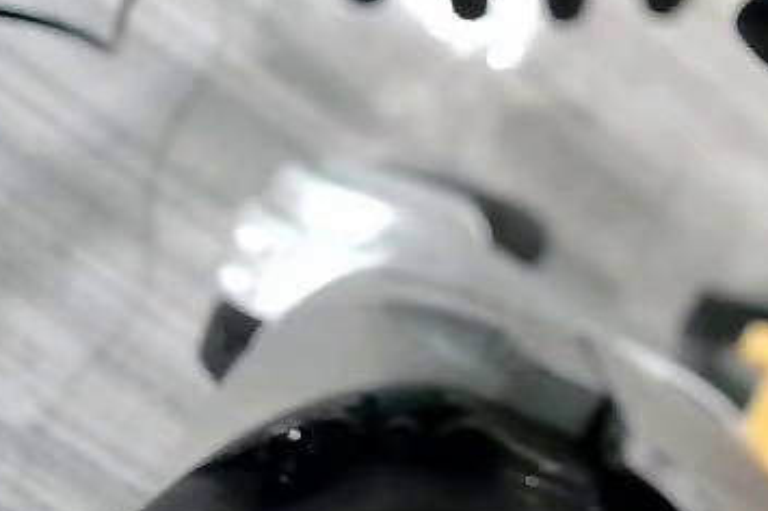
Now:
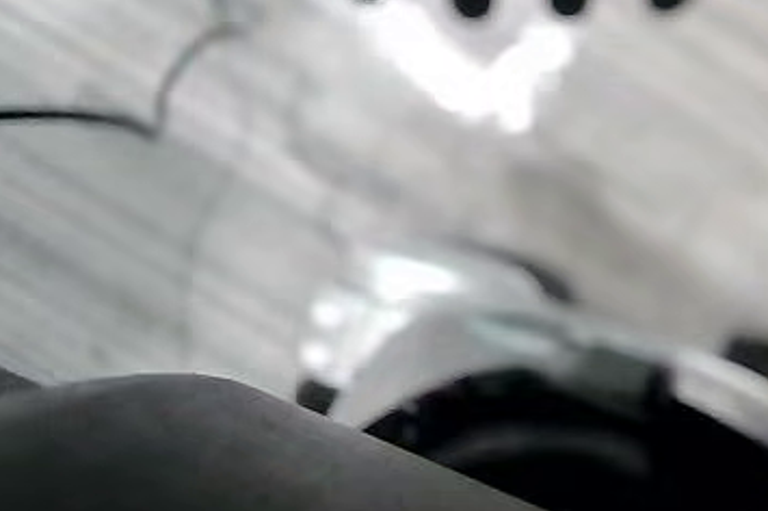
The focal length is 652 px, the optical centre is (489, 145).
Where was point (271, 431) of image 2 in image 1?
moved
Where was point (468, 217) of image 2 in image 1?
[448, 150]
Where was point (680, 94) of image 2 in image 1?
[680, 44]
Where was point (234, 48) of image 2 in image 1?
out of view
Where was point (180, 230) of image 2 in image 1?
[150, 136]
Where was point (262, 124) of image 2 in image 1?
[242, 34]
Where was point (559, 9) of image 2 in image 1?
on the gripper
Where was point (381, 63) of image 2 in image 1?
out of view
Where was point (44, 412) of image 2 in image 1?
moved
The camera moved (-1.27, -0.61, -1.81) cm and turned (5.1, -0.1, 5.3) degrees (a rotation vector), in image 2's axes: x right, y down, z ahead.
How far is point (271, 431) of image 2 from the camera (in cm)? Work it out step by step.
In image 1: it moved, so can't triangulate
Depth ≈ 8.2 cm
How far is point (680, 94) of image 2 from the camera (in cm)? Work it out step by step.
In image 1: (680, 44)
Lens distortion: small
Without the rotation = (680, 44) rotated by (-5.1, 0.1, -5.3) degrees = (672, 86)
Parallax in x = 672 − 680 = -8 px, too small to triangulate
Depth ≈ 63.1 cm
